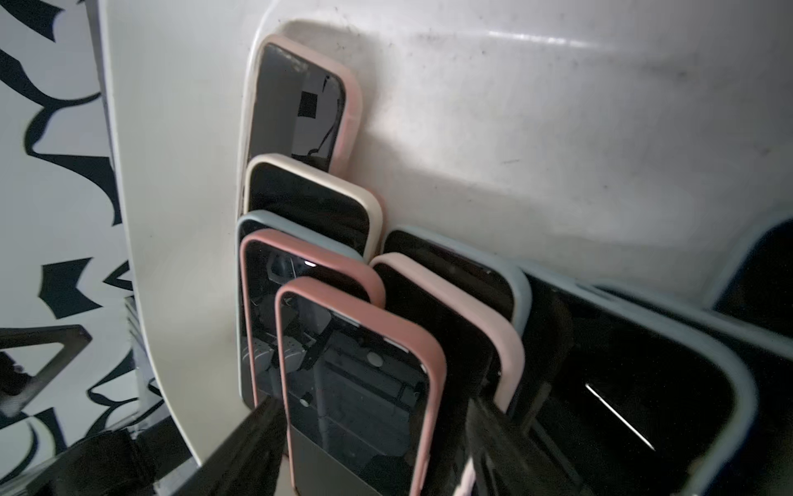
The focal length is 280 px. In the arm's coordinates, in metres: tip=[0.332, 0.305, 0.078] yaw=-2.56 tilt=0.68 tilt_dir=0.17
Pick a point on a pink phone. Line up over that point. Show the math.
Pink phone: at (362, 404)
Going straight down, the gripper lands at: (398, 399)
Error right in the image ≈ -0.016 m
Error up in the image ≈ -0.010 m
Image right, in the arm's axes = (cos(yaw), sin(yaw)) = (cos(-2.56), sin(-2.56)) = (-0.836, -0.549)
Image up, in the arm's axes = (-sin(yaw), cos(yaw)) = (0.549, -0.836)
Move = error right * image right + error up * image up = -0.016 * (-0.836, -0.549) + (-0.010) * (0.549, -0.836) = (0.008, 0.017) m
Target = tip + move = (0.332, 0.305) + (0.008, 0.017) = (0.340, 0.322) m
Length of the move = sqrt(0.008^2 + 0.017^2) = 0.019 m
Lined up before the move (within 0.02 m)? 0.019 < 0.02, so yes
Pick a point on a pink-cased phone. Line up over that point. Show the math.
Pink-cased phone: at (403, 335)
Going straight down, the gripper lands at: (398, 399)
Error right in the image ≈ 0.002 m
Error up in the image ≈ 0.024 m
Image right, in the arm's axes = (cos(yaw), sin(yaw)) = (cos(-2.56), sin(-2.56)) = (-0.836, -0.549)
Image up, in the arm's axes = (-sin(yaw), cos(yaw)) = (0.549, -0.836)
Move = error right * image right + error up * image up = 0.002 * (-0.836, -0.549) + 0.024 * (0.549, -0.836) = (0.012, -0.021) m
Target = tip + move = (0.332, 0.305) + (0.012, -0.021) = (0.344, 0.284) m
Length of the move = sqrt(0.012^2 + (-0.021)^2) = 0.024 m
Lined up before the move (within 0.02 m)? 0.024 >= 0.02, so no
